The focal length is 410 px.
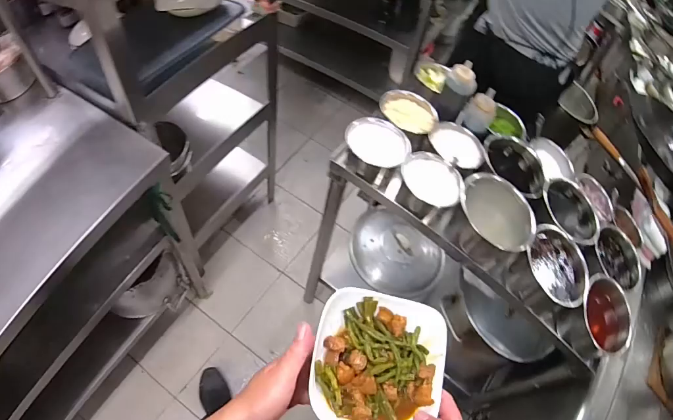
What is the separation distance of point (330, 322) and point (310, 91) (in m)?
1.780

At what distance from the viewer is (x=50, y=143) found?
0.696 metres

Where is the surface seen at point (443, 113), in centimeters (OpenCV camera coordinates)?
(24.1, -21.6, 85.6)

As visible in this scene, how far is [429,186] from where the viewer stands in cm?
76.4

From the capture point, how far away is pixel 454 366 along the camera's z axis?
117.6cm

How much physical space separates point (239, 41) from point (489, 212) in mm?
687

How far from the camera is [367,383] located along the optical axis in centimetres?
38.4

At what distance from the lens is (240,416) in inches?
13.45

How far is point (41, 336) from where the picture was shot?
2.363ft

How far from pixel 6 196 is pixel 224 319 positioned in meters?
0.983

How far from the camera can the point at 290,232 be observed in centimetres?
165.6

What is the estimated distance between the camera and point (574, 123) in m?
1.464

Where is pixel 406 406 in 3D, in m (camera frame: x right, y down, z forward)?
(0.085, 0.208, 0.401)

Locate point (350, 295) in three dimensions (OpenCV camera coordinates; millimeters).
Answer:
(16, 91, 431)

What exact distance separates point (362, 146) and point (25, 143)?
727mm

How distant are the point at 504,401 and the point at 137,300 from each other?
3.723 ft

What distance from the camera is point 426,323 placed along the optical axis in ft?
1.456
